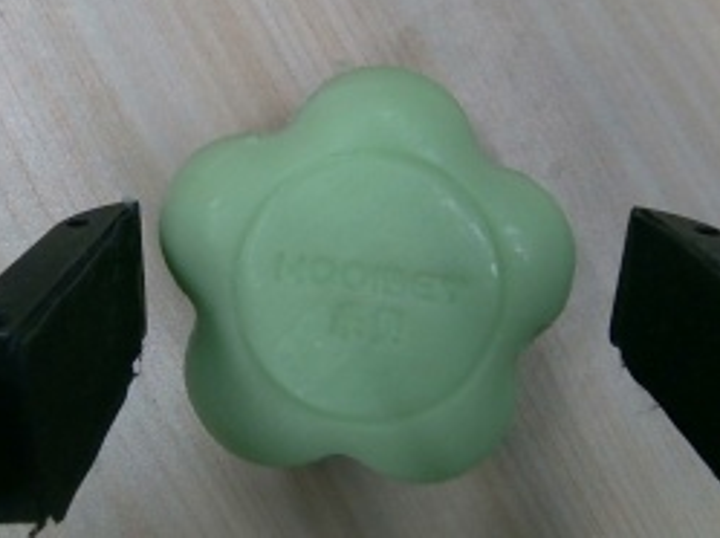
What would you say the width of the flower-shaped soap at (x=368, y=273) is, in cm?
6.2 cm
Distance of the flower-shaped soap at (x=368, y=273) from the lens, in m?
0.090 m
